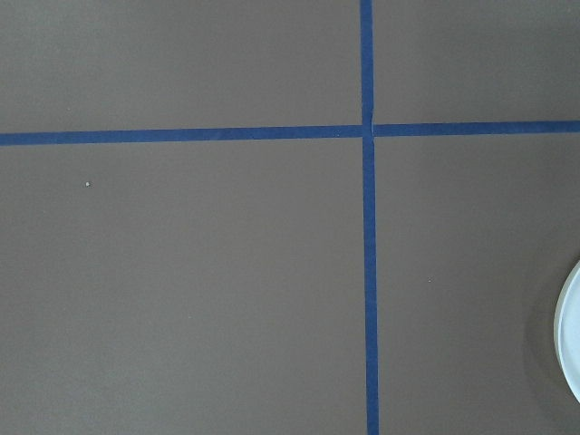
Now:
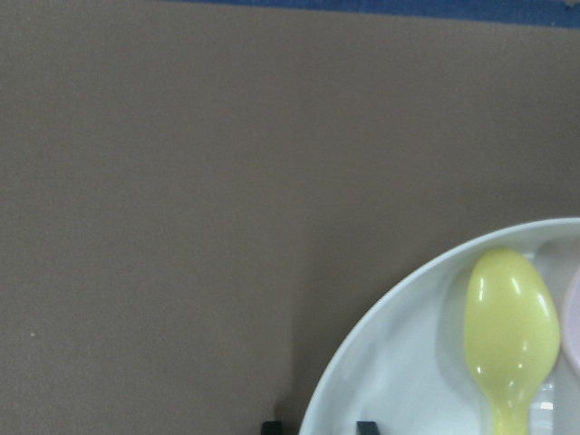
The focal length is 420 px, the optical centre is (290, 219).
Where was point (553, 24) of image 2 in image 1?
out of view
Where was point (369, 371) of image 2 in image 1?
[574, 289]
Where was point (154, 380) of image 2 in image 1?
[476, 300]
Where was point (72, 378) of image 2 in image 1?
[439, 302]
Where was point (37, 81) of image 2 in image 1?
[420, 172]
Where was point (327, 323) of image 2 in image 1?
[552, 270]
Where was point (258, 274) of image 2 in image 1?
[520, 250]
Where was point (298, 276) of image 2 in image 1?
[538, 250]
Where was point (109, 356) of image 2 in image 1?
[455, 291]
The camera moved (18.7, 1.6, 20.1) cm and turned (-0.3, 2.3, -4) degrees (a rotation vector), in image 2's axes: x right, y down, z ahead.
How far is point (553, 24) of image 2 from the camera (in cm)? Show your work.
In image 1: out of view, so can't triangulate
Depth ≈ 15.3 cm
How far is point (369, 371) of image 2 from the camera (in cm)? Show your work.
In image 1: (574, 289)
Lens distortion: small
Without the rotation = (574, 289) rotated by (0.3, -2.3, 4) degrees = (545, 304)
Disparity in x = 545 − 369 = 176 px
Pixels from centre = 545 − 290 = 255 px
Depth = (focal length × move right − pixels from centre × move ahead) / disparity = (420 × 18.7 − 255 × 20.1) / 176 = (7854 − 5125.5) / 176 = 2728.5 / 176 = 15.5 cm
